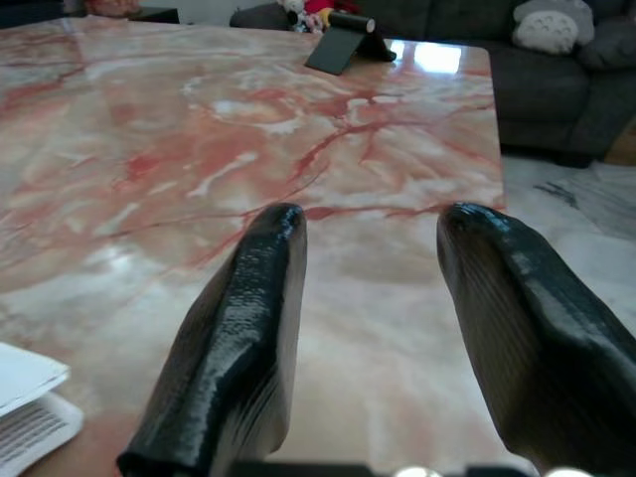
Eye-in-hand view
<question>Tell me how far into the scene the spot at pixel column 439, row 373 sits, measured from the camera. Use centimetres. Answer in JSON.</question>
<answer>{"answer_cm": 18}</answer>
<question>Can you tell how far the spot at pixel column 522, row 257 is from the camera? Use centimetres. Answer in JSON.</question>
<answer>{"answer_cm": 7}</answer>
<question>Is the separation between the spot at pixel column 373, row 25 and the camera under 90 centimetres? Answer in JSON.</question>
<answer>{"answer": true}</answer>
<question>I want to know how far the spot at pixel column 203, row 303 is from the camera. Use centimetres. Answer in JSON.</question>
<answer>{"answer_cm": 6}</answer>
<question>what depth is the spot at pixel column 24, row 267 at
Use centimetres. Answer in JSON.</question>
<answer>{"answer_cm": 23}</answer>
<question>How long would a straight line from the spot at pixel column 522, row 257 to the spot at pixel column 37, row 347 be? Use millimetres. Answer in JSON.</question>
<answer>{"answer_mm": 205}</answer>
